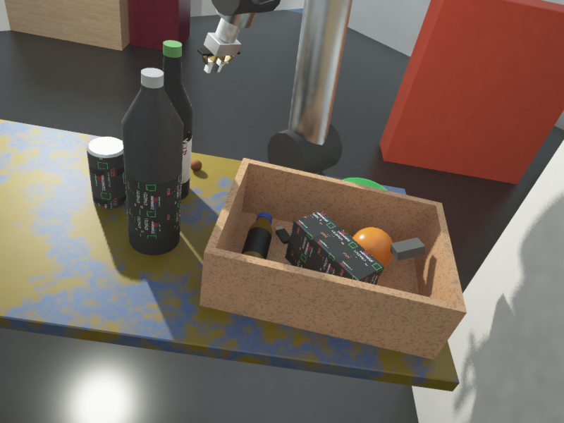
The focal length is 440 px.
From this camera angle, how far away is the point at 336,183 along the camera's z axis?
0.818 metres

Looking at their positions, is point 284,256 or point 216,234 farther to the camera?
point 284,256

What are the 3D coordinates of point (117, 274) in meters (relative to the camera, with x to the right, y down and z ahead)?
(-0.268, 0.103, 0.720)

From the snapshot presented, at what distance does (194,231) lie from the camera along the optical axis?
0.827 m

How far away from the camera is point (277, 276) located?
63.5 centimetres

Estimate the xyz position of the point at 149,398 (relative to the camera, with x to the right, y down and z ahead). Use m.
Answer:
(-0.406, 0.575, 1.359)

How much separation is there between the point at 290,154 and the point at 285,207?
4.10 inches

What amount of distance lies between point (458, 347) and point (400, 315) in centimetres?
75.2

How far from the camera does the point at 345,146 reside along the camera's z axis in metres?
2.773

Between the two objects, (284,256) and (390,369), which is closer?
(390,369)

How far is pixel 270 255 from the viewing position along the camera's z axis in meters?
0.809

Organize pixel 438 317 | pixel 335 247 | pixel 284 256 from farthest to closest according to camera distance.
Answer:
1. pixel 284 256
2. pixel 335 247
3. pixel 438 317

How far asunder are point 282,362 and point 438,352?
24.4cm

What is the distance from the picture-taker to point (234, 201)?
28.88 inches

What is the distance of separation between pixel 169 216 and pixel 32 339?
40.85 inches

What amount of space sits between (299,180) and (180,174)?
23.0cm

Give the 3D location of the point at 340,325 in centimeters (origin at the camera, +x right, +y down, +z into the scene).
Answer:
(8.9, 17.5, 68.0)

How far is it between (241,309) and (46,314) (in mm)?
282

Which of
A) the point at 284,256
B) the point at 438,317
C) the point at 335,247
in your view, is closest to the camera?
the point at 438,317

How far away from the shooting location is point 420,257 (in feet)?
2.739

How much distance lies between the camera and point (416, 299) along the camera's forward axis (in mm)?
626

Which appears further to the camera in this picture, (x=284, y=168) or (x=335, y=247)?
(x=284, y=168)

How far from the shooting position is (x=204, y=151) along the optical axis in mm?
2459
